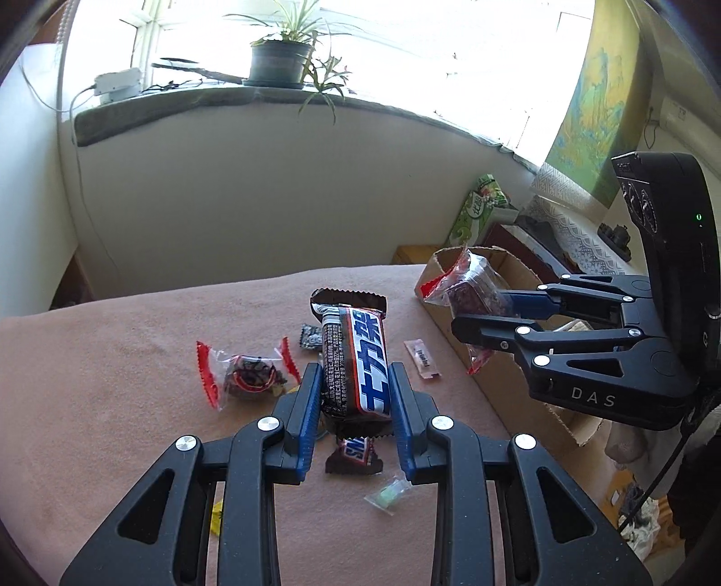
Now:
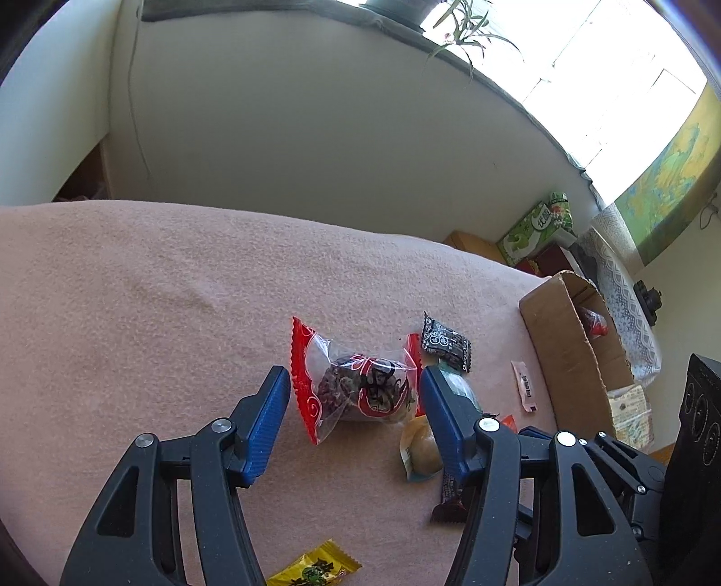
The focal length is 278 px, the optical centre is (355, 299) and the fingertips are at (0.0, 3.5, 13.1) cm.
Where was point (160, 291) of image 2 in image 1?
[135, 348]
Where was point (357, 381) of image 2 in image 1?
[234, 368]
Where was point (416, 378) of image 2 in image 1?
[289, 366]
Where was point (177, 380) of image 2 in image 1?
[150, 394]
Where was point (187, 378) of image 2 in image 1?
[155, 392]
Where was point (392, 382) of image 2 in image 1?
[259, 368]
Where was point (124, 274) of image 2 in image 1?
[113, 343]
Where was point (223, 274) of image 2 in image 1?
[169, 330]
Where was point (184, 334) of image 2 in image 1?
[152, 368]
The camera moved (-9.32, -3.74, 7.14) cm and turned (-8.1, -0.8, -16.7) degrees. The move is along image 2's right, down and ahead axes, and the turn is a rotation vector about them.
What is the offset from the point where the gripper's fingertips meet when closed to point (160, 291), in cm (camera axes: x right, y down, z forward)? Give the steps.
Same point in image 1: (135, 348)
Lens distortion: too large to triangulate
Estimated depth ≈ 12.7 cm
Right of the camera ≈ -10.9 cm
Down from the camera ≈ -0.4 cm
Offset = (right, down, depth) - fingertips = (-10.9, -0.4, 12.7) - (0.0, 3.5, 13.1) = (-10.9, -3.9, -0.4) cm
Between the fingers? no
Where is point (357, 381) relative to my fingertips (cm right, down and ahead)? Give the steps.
Same point in image 1: (234, 368)
Lens distortion: too large to triangulate
Estimated depth ≈ 11.7 cm
Right of the camera = (x - centre x) · depth / focal length = (357 - 355) · 11.7 / 278 = 0.1 cm
Down from the camera = (y - centre y) · depth / focal length = (381 - 299) · 11.7 / 278 = 3.5 cm
Offset = (right, down, depth) - fingertips = (0.1, 3.5, 11.7) - (0.0, 3.5, 13.1) = (0.1, 0.0, -1.4) cm
Between the fingers? yes
